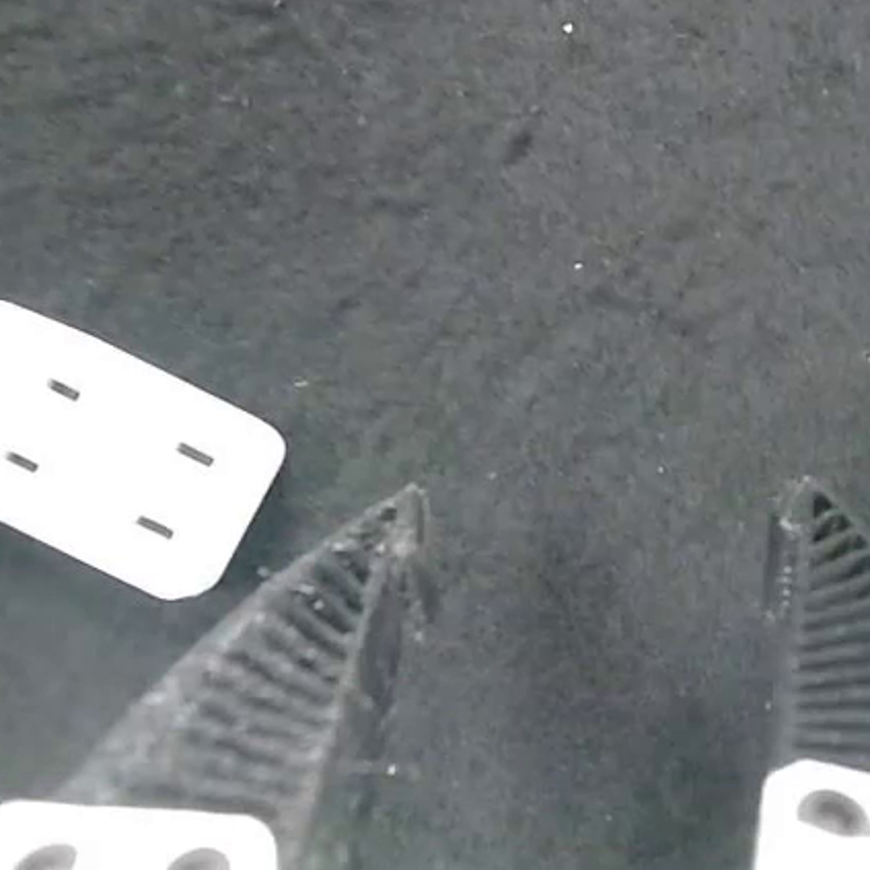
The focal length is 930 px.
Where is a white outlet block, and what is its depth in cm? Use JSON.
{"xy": [89, 447], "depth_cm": 13.7}
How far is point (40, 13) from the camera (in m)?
0.162
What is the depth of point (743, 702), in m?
0.166
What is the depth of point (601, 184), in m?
0.173
